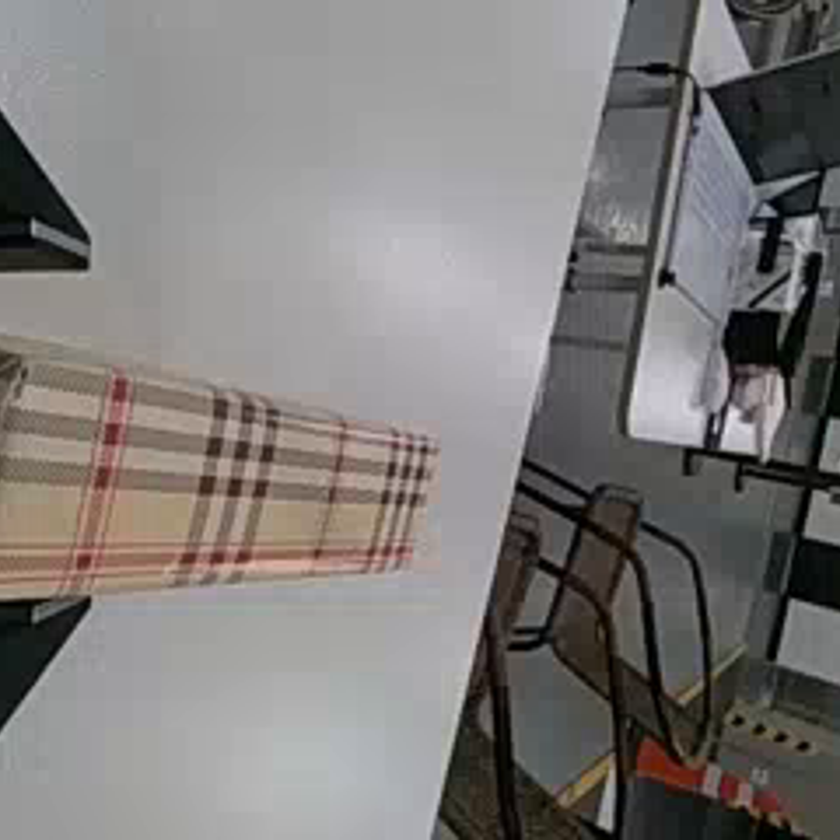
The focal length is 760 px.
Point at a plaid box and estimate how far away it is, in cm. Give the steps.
Position in the image: (61, 474)
Edges: (75, 594), (111, 366)
Apparent size = √((111 - 75)² + (594 - 366)²) = 231 px
Physical size ≈ 3.1 cm
Distance = focal length · physical size / apparent size = 760 · 3.1 / 231 = 10.2 cm
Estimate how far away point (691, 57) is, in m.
0.943
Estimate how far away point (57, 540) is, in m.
0.098
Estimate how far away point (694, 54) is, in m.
0.948
